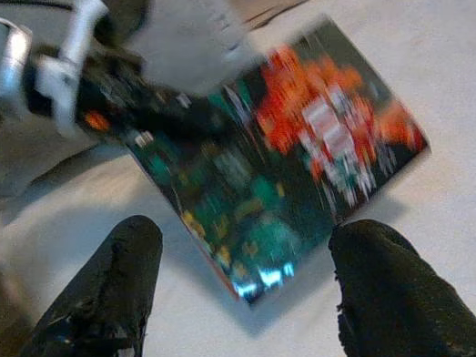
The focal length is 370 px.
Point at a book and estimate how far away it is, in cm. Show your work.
Pixel: (325, 134)
Endpoints: (233, 80), (334, 223)
Apparent span = sqrt((334 - 233)^2 + (223 - 80)^2) = 175 px
Real span: about 13.8 cm
Depth = focal length * real span / apparent span = 370 * 13.8 / 175 = 29.2 cm
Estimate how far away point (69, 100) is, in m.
0.236
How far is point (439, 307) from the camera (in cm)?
6.4
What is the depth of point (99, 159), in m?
0.440
